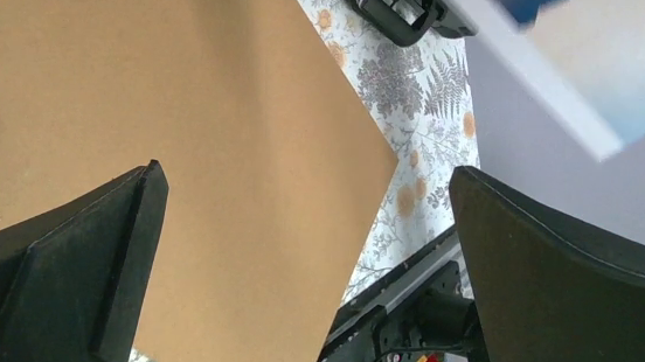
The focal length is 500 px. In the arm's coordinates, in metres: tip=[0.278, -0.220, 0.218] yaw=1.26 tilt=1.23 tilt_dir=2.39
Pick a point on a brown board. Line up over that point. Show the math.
Brown board: pixel (103, 46)
Spot straight below the gripper: (28, 174)
Error right in the image: about 0.038 m
Error up in the image: about 0.081 m
Image right, in the arm's axes = (cos(yaw), sin(yaw)) = (cos(1.26), sin(1.26)) = (0.306, 0.952)
Image up, in the arm's axes = (-sin(yaw), cos(yaw)) = (-0.952, 0.306)
Move = error right * image right + error up * image up = 0.038 * (0.306, 0.952) + 0.081 * (-0.952, 0.306) = (-0.065, 0.061) m
Target = tip + move = (0.278, -0.220) + (-0.065, 0.061) = (0.213, -0.159) m
Distance to move = sqrt((-0.065)^2 + 0.061^2) = 0.089 m
Lined up to begin with (within 0.02 m)? 0.089 >= 0.02, so no
